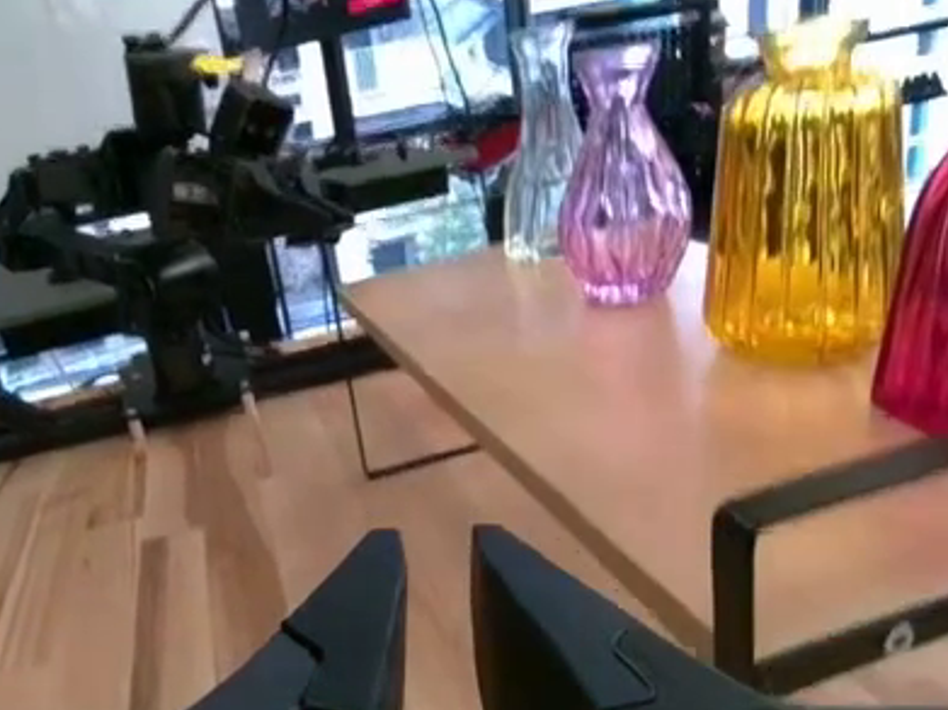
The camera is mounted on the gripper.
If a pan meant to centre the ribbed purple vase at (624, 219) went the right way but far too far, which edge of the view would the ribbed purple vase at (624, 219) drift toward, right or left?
left

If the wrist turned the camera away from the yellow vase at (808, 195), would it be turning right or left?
left

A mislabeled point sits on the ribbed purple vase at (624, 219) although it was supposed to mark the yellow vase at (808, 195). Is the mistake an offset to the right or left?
left

